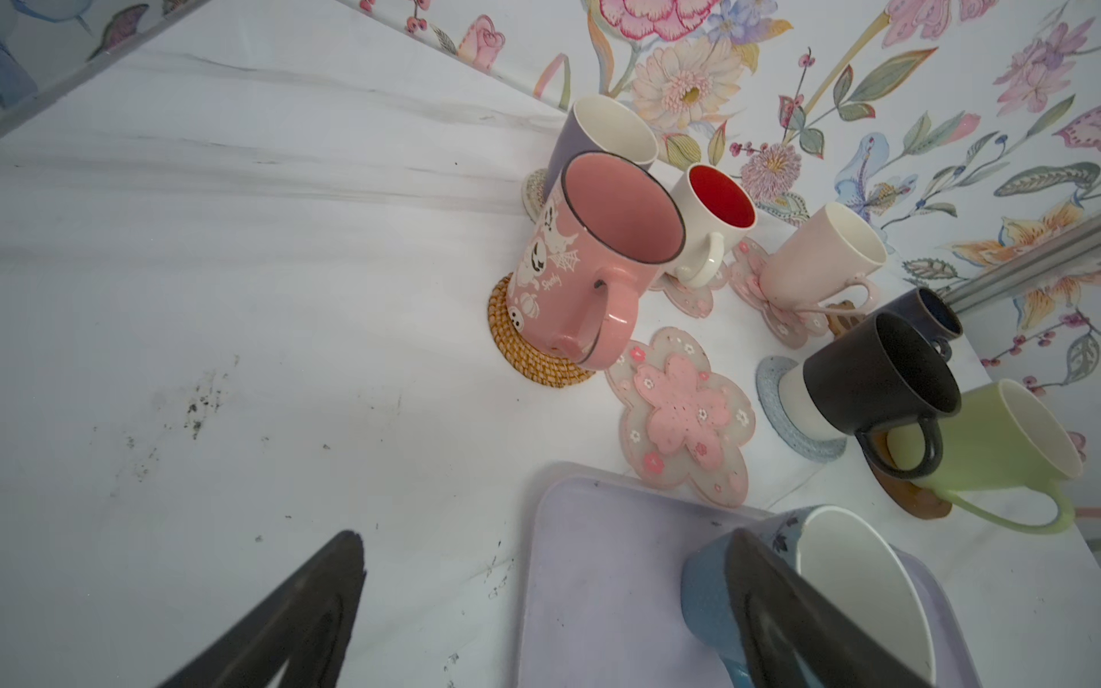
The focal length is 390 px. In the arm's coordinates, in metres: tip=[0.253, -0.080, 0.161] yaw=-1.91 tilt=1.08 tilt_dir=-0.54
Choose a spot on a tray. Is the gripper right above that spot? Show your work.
Tray: pixel (605, 634)
Where the gripper would land: (442, 586)
Gap right in the picture: about 0.099 m
Gap up in the picture: about -0.022 m
Picture right, in the arm's axes = (cos(yaw), sin(yaw)) = (cos(-1.91), sin(-1.91)) = (-0.333, -0.943)
Picture up, in the arm's axes = (-sin(yaw), cos(yaw)) = (0.943, -0.333)
Move = gap right * picture right + gap up * picture up = 0.099 * (-0.333, -0.943) + (-0.022) * (0.943, -0.333) = (-0.054, -0.086) m
Goal = tip + move = (0.253, -0.080) + (-0.054, -0.086) = (0.199, -0.166) m
Distance to move = sqrt((-0.054)^2 + (-0.086)^2) = 0.102 m
Lined up (within 0.02 m)? 0.102 >= 0.02, so no
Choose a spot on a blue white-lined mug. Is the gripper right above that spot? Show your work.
Blue white-lined mug: pixel (823, 540)
Where the gripper would land: (442, 586)
Gap right in the picture: about 0.189 m
Gap up in the picture: about 0.017 m
Picture right, in the arm's axes = (cos(yaw), sin(yaw)) = (cos(-1.91), sin(-1.91)) = (-0.333, -0.943)
Picture up, in the arm's axes = (-sin(yaw), cos(yaw)) = (0.943, -0.333)
Move = gap right * picture right + gap up * picture up = 0.189 * (-0.333, -0.943) + 0.017 * (0.943, -0.333) = (-0.047, -0.184) m
Goal = tip + move = (0.253, -0.080) + (-0.047, -0.184) = (0.206, -0.264) m
Distance to move = sqrt((-0.047)^2 + (-0.184)^2) = 0.190 m
Lined up (within 0.02 m)? 0.190 >= 0.02, so no
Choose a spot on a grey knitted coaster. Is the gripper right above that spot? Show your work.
Grey knitted coaster: pixel (816, 450)
Where the gripper would land: (442, 586)
Gap right in the picture: about 0.340 m
Gap up in the picture: about 0.105 m
Picture right, in the arm's axes = (cos(yaw), sin(yaw)) = (cos(-1.91), sin(-1.91)) = (-0.333, -0.943)
Picture up, in the arm's axes = (-sin(yaw), cos(yaw)) = (0.943, -0.333)
Move = gap right * picture right + gap up * picture up = 0.340 * (-0.333, -0.943) + 0.105 * (0.943, -0.333) = (-0.014, -0.356) m
Goal = tip + move = (0.253, -0.080) + (-0.014, -0.356) = (0.239, -0.436) m
Distance to move = sqrt((-0.014)^2 + (-0.356)^2) = 0.356 m
Lined up (within 0.02 m)? 0.356 >= 0.02, so no
